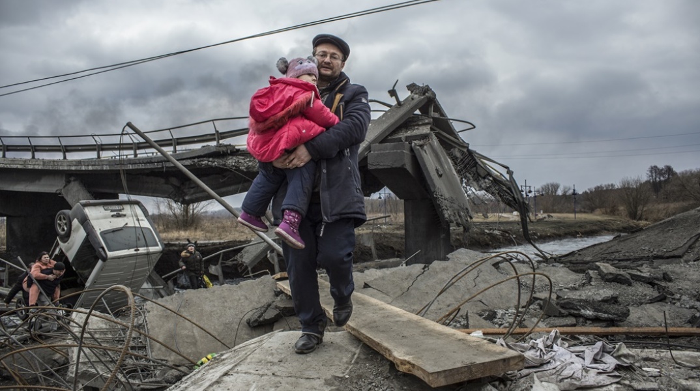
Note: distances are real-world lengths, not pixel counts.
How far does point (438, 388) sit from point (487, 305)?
127 inches

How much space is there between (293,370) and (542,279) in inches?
210

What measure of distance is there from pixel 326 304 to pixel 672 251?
28.7ft

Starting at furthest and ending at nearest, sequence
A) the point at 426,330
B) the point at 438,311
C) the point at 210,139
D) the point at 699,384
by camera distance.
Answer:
the point at 210,139 > the point at 438,311 > the point at 426,330 > the point at 699,384

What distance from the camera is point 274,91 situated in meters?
2.58

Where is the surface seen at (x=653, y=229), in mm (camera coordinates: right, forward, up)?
(7722, 11609, -871)

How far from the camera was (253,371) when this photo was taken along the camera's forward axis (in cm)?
244

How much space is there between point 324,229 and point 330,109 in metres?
0.79

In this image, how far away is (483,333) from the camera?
3453 millimetres

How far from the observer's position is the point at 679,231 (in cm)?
1052

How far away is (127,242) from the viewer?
1145 centimetres

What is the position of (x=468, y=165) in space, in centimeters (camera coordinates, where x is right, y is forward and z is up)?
(329, 1270, 84)

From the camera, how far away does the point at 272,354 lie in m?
2.69

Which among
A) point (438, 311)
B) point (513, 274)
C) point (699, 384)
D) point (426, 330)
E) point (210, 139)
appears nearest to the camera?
point (699, 384)

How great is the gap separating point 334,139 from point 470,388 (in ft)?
4.86

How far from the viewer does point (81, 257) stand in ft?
36.7

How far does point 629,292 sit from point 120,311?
24.7 feet

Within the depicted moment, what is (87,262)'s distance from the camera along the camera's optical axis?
1122 cm

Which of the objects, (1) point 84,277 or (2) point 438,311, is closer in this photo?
(2) point 438,311

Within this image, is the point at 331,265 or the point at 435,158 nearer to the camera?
the point at 331,265

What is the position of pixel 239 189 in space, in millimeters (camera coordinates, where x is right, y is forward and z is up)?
(-3684, 15211, 206)

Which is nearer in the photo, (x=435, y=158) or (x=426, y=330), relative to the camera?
(x=426, y=330)

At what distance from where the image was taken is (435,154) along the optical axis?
10688 millimetres
